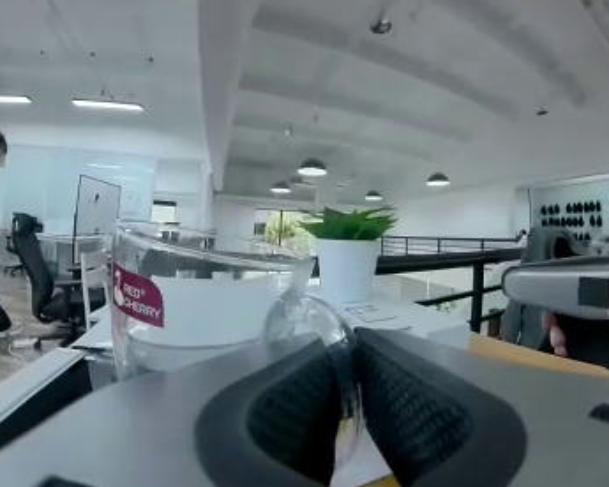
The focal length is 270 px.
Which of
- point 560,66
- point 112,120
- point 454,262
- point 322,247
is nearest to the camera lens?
point 322,247

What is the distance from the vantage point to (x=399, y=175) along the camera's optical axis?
6654mm

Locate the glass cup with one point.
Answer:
[196, 304]

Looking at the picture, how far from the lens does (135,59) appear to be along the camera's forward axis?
11.200ft

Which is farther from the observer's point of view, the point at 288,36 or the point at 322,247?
the point at 288,36

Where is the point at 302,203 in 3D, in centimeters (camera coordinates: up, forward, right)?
(112.8, 759.3, -6.4)

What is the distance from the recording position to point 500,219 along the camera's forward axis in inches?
234.27

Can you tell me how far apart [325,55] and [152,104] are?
3.499m

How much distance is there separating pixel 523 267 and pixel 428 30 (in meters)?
3.924

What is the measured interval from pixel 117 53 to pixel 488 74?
6.079 metres

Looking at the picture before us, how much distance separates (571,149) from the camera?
4259 mm

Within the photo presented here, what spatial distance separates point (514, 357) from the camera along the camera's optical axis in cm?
65.7

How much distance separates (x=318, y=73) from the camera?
12.488 ft

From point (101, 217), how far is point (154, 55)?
292.8cm

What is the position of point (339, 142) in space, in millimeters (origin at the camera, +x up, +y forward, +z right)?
(2266, 5625, 755)

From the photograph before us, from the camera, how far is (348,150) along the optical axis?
620.4 centimetres

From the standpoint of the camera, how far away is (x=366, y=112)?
4.663 meters

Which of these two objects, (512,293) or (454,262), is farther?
(454,262)
